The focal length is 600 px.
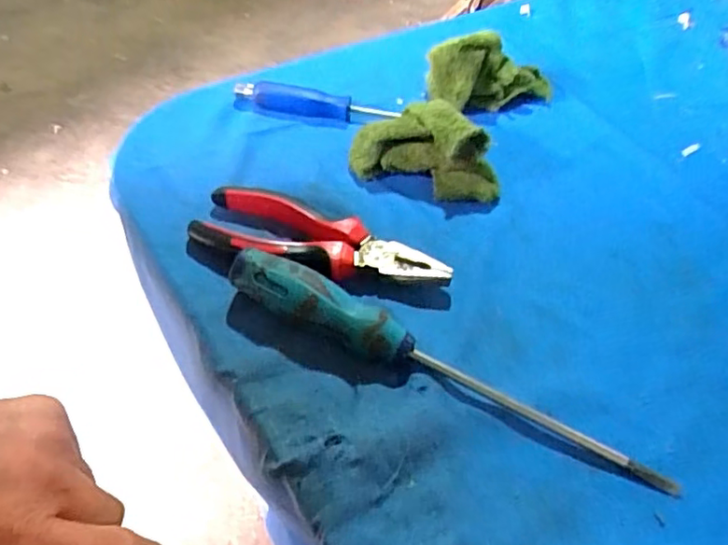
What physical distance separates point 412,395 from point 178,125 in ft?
0.940

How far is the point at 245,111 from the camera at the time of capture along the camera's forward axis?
0.466 meters

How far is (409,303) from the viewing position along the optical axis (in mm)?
356

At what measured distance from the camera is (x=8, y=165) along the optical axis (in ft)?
4.448

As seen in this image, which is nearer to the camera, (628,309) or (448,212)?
(628,309)

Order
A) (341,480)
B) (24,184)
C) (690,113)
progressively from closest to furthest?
1. (341,480)
2. (690,113)
3. (24,184)

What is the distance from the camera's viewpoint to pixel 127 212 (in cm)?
39.8

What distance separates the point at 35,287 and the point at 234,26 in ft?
3.355

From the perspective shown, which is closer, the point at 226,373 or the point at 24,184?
the point at 226,373

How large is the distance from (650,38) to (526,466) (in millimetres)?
498

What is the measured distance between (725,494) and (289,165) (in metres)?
0.325

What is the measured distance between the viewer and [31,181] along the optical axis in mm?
1334

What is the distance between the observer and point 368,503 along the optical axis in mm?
277

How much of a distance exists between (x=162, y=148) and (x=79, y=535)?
283 millimetres

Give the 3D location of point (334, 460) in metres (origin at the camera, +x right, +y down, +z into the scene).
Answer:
(-0.014, 0.088, 0.280)

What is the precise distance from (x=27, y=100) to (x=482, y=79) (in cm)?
141.5

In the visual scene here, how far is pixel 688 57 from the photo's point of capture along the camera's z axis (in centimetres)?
58.6

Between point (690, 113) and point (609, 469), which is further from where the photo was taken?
point (690, 113)

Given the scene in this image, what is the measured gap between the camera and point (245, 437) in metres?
0.314

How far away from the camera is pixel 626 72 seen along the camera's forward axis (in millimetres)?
556

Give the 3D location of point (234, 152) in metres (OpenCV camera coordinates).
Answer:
(-0.094, -0.088, 0.438)

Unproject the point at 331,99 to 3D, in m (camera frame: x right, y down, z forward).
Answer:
(-0.025, -0.135, 0.468)

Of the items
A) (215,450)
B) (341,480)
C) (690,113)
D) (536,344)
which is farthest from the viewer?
(215,450)
